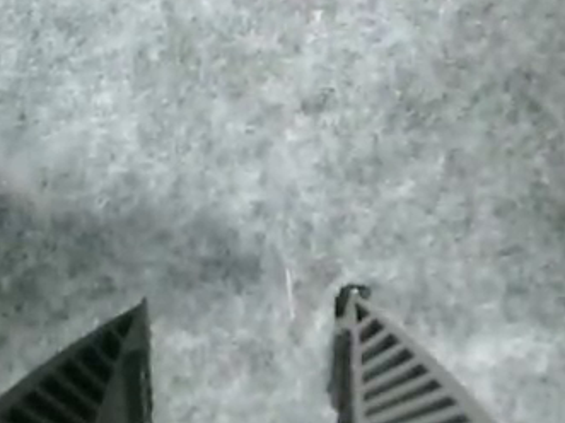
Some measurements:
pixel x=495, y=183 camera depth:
16.1 centimeters.
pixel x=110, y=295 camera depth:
13.5 centimeters.
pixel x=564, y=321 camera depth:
16.3 centimeters.
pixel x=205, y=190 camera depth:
14.2 centimeters.
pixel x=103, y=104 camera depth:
13.7 centimeters.
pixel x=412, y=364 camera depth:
10.8 centimeters.
